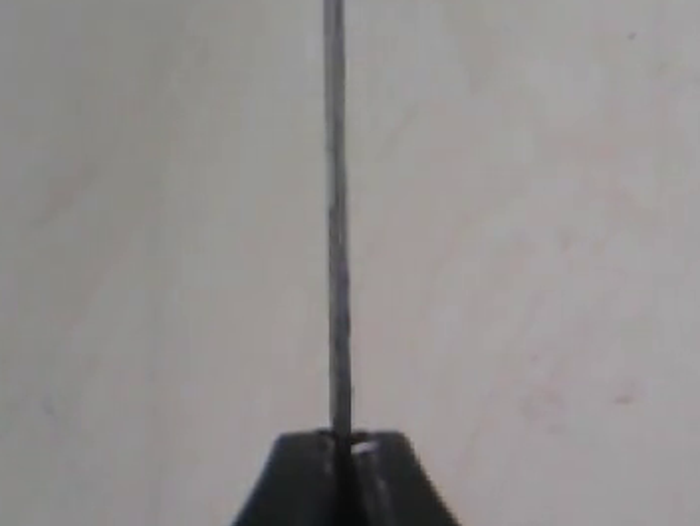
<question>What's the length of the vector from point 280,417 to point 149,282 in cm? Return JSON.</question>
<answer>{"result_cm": 3.8}</answer>
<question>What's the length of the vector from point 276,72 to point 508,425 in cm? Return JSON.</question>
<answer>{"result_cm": 7.9}</answer>
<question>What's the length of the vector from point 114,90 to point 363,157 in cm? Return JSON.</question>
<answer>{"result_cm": 5.2}</answer>
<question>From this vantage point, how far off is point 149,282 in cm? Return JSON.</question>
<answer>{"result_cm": 19.8}</answer>
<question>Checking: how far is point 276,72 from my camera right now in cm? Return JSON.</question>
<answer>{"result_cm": 18.2}</answer>
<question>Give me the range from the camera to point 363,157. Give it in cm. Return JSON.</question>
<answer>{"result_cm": 18.1}</answer>
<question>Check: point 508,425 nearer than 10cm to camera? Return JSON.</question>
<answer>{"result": false}</answer>
